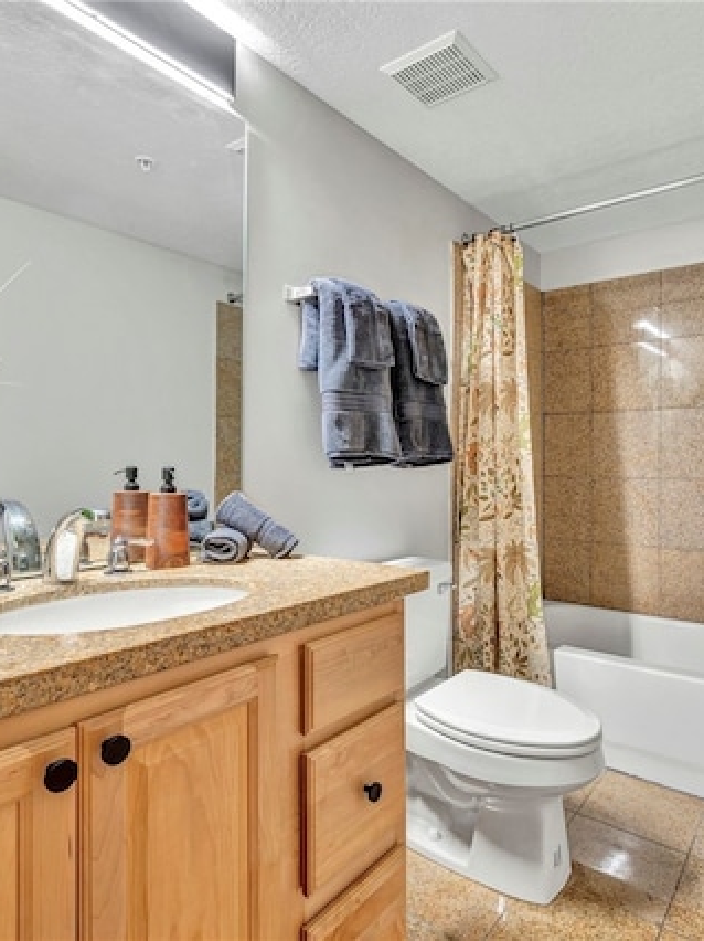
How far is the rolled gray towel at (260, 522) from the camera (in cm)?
135.1
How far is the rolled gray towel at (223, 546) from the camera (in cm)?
128.1
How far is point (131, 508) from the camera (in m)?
1.221
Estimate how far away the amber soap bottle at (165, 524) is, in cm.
121.2
